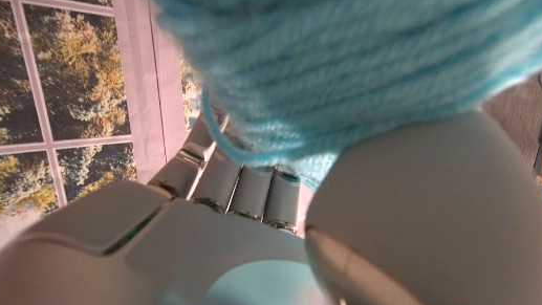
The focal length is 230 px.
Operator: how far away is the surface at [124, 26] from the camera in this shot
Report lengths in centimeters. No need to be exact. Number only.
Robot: 41
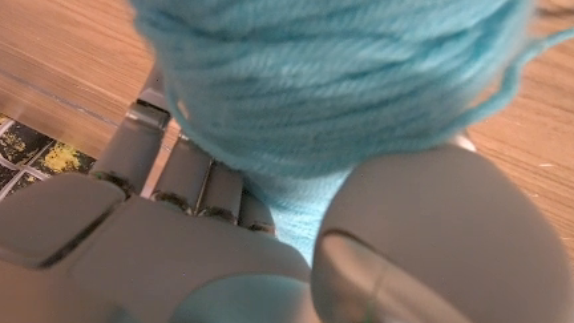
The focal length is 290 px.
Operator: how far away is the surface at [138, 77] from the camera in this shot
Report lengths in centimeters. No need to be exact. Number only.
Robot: 27
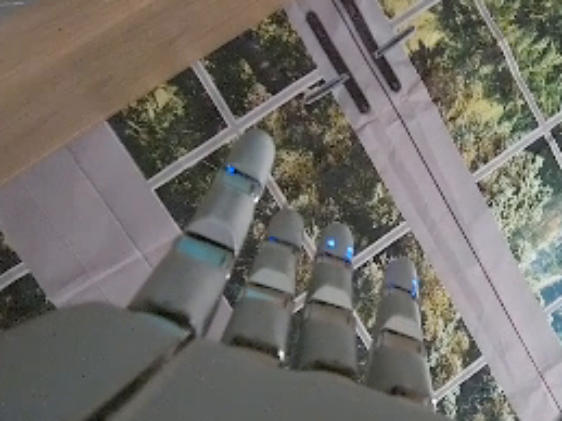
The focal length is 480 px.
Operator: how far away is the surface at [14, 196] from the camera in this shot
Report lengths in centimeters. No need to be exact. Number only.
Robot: 62
